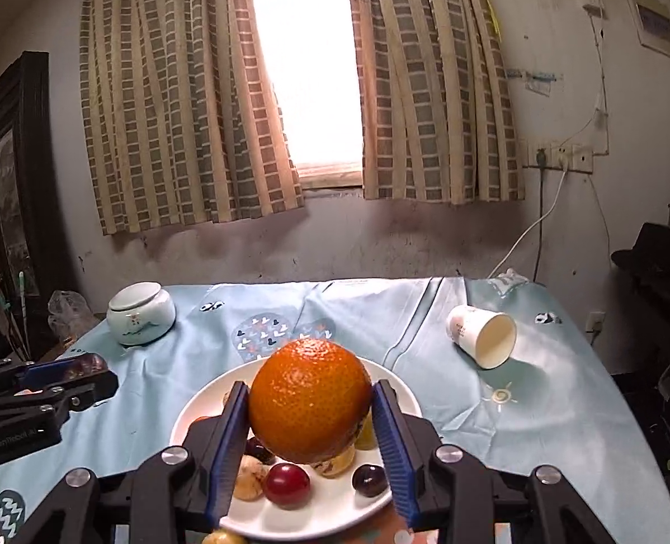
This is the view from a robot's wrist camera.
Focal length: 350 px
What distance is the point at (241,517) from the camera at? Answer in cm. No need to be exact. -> The camera sees the point at (241,517) at a depth of 23 cm.
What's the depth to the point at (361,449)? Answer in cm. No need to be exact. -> The camera's distance to the point at (361,449) comes out to 30 cm.
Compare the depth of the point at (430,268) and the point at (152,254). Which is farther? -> Comparing the point at (430,268) with the point at (152,254), the object at greater depth is the point at (152,254).
